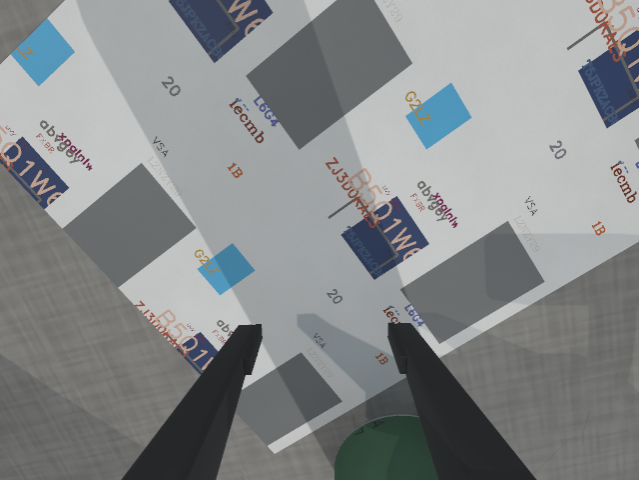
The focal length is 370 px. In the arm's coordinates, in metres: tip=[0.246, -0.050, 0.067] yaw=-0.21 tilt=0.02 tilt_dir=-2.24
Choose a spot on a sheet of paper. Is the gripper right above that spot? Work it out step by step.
Sheet of paper: pixel (329, 171)
Spot straight below the gripper: (325, 290)
Error right in the picture ≈ 0.002 m
Error up in the picture ≈ 0.054 m
Picture right, in the arm's axes = (cos(yaw), sin(yaw)) = (cos(-0.21), sin(-0.21)) = (0.978, -0.208)
Picture up, in the arm's axes = (-sin(yaw), cos(yaw)) = (0.208, 0.978)
Move = error right × picture right + error up × picture up = 0.002 × (0.978, -0.208) + 0.054 × (0.208, 0.978) = (0.013, 0.052) m
New position = tip + move = (0.246, -0.050) + (0.013, 0.052) = (0.259, 0.002) m
Distance to move = √(0.013² + 0.052²) = 0.054 m
Lined up (within 0.02 m)? 0.054 ≥ 0.02, so no
